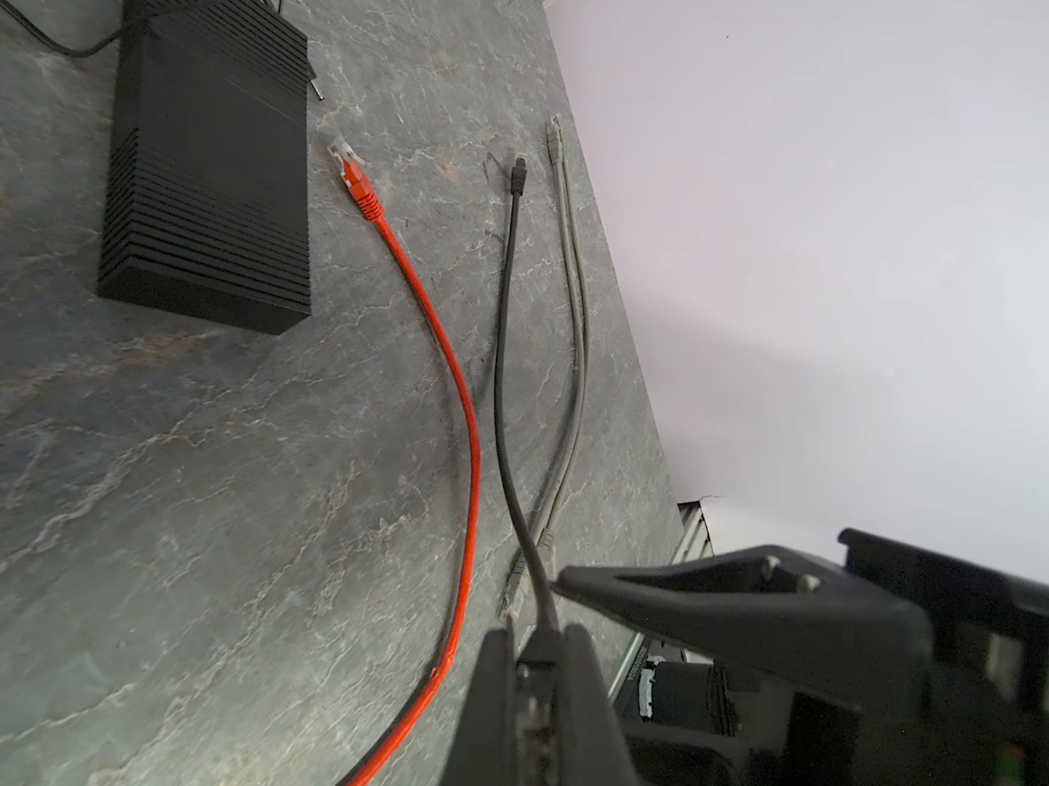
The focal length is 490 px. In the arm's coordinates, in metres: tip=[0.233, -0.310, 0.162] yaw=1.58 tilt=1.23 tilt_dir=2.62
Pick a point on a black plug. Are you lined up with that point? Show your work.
Black plug: at (536, 705)
Going straight down, the gripper lands at: (166, 661)
Offset right in the image ≈ -0.015 m (measured parallel to the ground, though from here the point appears right of the landing spot)
Offset up in the image ≈ -0.005 m
Image right, in the arm's axes = (cos(yaw), sin(yaw)) = (cos(1.58), sin(1.58)) = (-0.009, 1.000)
Image up, in the arm's axes = (-sin(yaw), cos(yaw)) = (-1.000, -0.009)
Move = offset right * image right + offset up * image up = -0.015 * (-0.009, 1.000) + (-0.005) * (-1.000, -0.009) = (0.005, -0.015) m
Goal = tip + move = (0.233, -0.310) + (0.005, -0.015) = (0.238, -0.325) m
Length of the move = sqrt(0.005^2 + (-0.015)^2) = 0.016 m
Lined up (within 0.02 m)? 0.016 < 0.02, so yes
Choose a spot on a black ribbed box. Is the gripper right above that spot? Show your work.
Black ribbed box: at (210, 146)
Going straight down, the gripper lands at: (166, 661)
Offset right in the image ≈ -0.048 m (measured parallel to the ground, though from here the point appears right of the landing spot)
Offset up in the image ≈ 0.166 m
Image right, in the arm's axes = (cos(yaw), sin(yaw)) = (cos(1.58), sin(1.58)) = (-0.009, 1.000)
Image up, in the arm's axes = (-sin(yaw), cos(yaw)) = (-1.000, -0.009)
Move = offset right * image right + offset up * image up = -0.048 * (-0.009, 1.000) + 0.166 * (-1.000, -0.009) = (-0.166, -0.049) m
Goal = tip + move = (0.233, -0.310) + (-0.166, -0.049) = (0.067, -0.359) m
Length of the move = sqrt((-0.166)^2 + (-0.049)^2) = 0.173 m
Lined up (within 0.02 m)? 0.173 >= 0.02, so no
